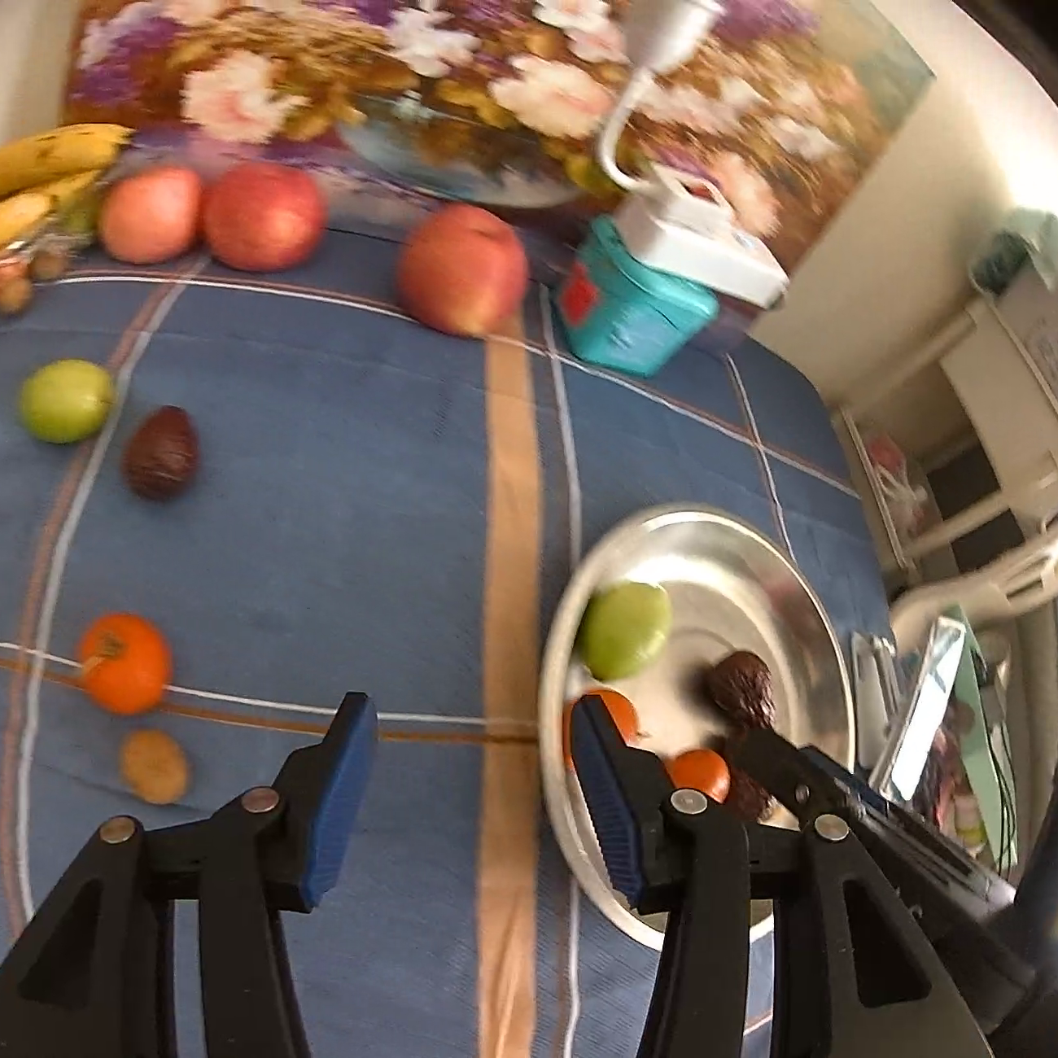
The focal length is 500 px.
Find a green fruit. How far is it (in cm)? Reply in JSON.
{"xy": [629, 618], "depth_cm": 20.3}
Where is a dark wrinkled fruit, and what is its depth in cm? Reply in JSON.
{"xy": [159, 465], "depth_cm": 16.5}
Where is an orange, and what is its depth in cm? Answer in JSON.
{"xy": [123, 648], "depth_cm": 13.6}
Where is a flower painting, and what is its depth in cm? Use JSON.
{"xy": [480, 141], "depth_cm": 22.8}
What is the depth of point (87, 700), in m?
0.145
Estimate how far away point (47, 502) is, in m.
0.161
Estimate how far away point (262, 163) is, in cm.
20.5
